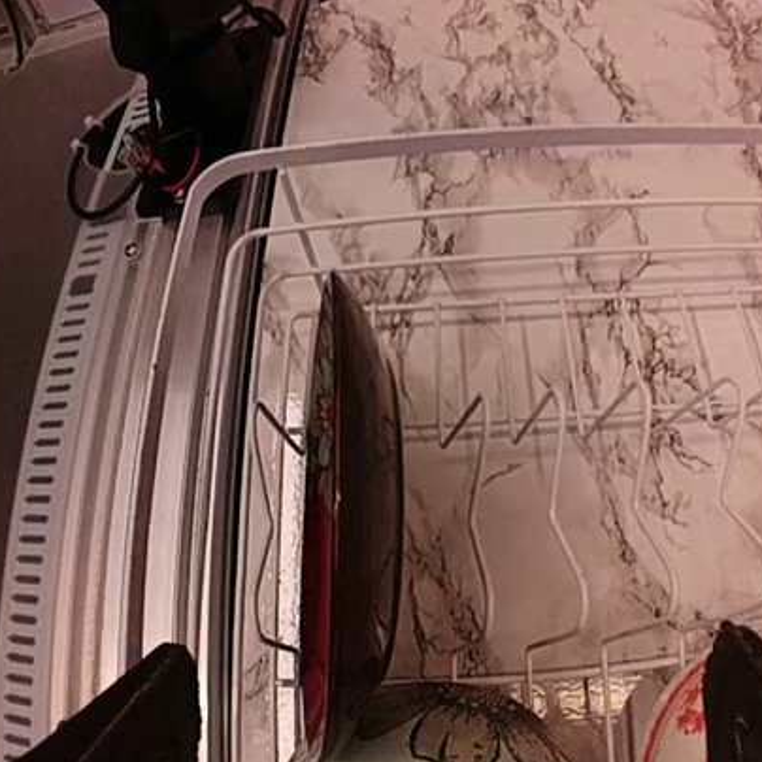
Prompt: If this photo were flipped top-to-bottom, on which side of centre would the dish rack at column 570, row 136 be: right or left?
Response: right

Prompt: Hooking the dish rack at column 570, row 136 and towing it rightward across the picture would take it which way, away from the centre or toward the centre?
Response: away from the centre

